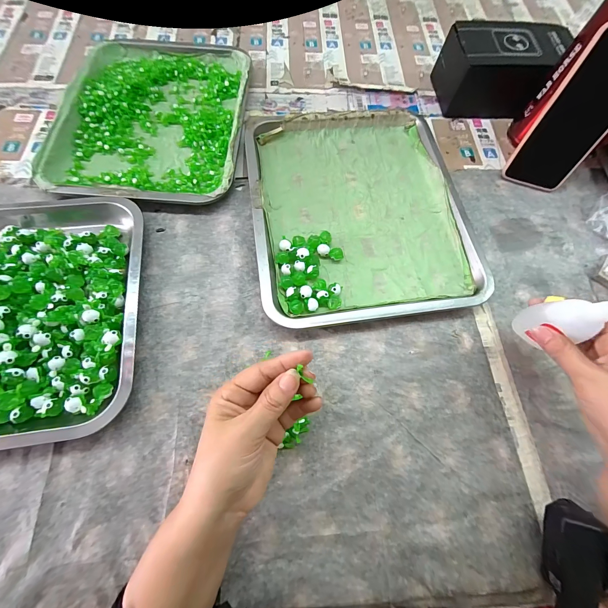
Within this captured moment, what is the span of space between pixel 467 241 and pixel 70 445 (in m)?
0.466

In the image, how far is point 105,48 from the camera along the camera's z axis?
0.439 m

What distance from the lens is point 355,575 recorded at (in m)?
0.238

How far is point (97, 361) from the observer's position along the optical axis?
10.89 inches

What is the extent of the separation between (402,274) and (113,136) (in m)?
0.427

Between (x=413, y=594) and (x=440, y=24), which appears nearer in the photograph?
(x=413, y=594)

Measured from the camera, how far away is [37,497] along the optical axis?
247 mm

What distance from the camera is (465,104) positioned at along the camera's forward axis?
501mm

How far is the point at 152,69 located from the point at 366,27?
38.3 centimetres

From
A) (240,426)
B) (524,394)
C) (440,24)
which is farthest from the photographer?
(440,24)

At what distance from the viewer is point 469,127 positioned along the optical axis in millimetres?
445

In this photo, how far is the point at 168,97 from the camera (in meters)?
0.429

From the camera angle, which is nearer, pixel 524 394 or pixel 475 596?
pixel 475 596

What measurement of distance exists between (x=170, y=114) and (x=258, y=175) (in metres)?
0.175

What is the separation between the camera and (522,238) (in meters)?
0.373

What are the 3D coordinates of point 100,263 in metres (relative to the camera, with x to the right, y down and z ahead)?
(-0.222, -0.044, 0.313)

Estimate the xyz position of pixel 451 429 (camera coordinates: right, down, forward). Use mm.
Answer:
(145, 123, 283)

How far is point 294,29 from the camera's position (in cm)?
50.8

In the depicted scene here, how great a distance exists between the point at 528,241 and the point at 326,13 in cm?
54.2

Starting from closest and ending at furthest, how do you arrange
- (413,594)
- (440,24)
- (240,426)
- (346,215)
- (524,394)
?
(240,426), (413,594), (524,394), (346,215), (440,24)

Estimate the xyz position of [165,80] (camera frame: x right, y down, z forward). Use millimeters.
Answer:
(-209, -338, 434)

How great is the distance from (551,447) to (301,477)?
0.809 ft

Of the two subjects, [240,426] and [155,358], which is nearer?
[240,426]
